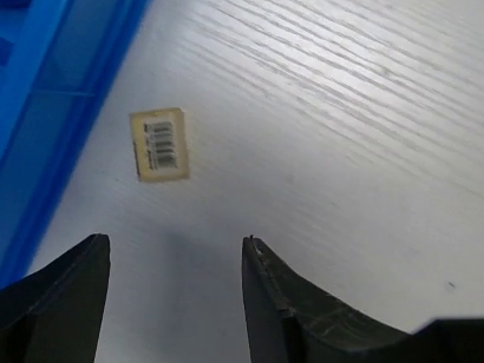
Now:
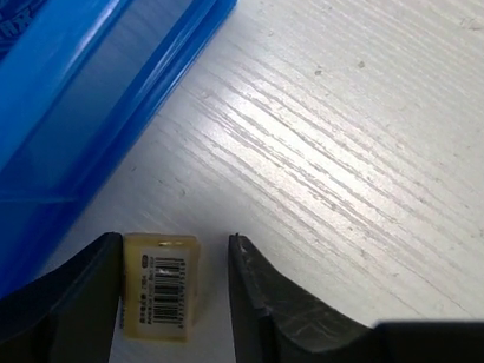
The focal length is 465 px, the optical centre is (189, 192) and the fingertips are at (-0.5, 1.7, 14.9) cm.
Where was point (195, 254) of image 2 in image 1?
[180, 119]
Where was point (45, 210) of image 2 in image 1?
[76, 102]
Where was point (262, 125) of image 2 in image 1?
[215, 19]
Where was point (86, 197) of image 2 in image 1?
[102, 92]
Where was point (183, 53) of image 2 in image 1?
out of view
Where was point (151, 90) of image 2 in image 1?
[133, 8]
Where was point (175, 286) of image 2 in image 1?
[169, 141]
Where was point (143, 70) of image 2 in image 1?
out of view
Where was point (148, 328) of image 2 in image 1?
[154, 171]
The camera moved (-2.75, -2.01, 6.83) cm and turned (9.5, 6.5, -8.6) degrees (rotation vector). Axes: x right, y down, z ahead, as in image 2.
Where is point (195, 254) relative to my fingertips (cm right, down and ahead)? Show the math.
Same point in image 1: (180, 119)
Lens distortion: small
With the camera's turn undone = (180, 119) rotated by (-9.5, -6.5, 8.6) degrees = (133, 192)
Shift in x = 133 - 195 = -62 px
Pixels from centre = 133 - 189 = -56 px
Depth = (focal length * move right - pixels from centre * move ahead) / shift = (465 * (-2.75) - (-56) * 6.83) / (-62) = (-1278.75 - (-382.48)) / (-62) = -896.27 / (-62) = 14.5 cm
Right of the camera = (x - centre x) * depth / focal length = (195 - 189) * 14.5 / 465 = 0.2 cm
Down from the camera = (y - centre y) * depth / focal length = (254 - 192) * 14.5 / 465 = 1.9 cm
Offset = (right, down, depth) - fingertips = (0.2, 1.9, 14.5) - (-0.5, 1.7, 14.9) = (0.7, 0.2, -0.4) cm
If I closed now, would that point be between the fingertips? yes
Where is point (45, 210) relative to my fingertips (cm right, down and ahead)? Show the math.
Same point in image 1: (76, 102)
Lens distortion: small
With the camera's turn undone = (76, 102) rotated by (-9.5, -6.5, 8.6) degrees = (31, 158)
Shift in y = 158 - 210 = -52 px
Pixels from centre = 158 - 192 = -34 px
Depth = (focal length * move down - pixels from centre * move ahead) / shift = (465 * (-2.01) - (-34) * 6.83) / (-52) = (-934.65 - (-232.22)) / (-52) = -702.43 / (-52) = 13.5 cm
Right of the camera = (x - centre x) * depth / focal length = (45 - 189) * 13.5 / 465 = -4.2 cm
Down from the camera = (y - centre y) * depth / focal length = (210 - 192) * 13.5 / 465 = 0.5 cm
Offset = (right, down, depth) - fingertips = (-4.2, 0.5, 13.5) - (-0.5, 1.7, 14.9) = (-3.7, -1.2, -1.4) cm
If I closed now, would that point be between the fingertips? no
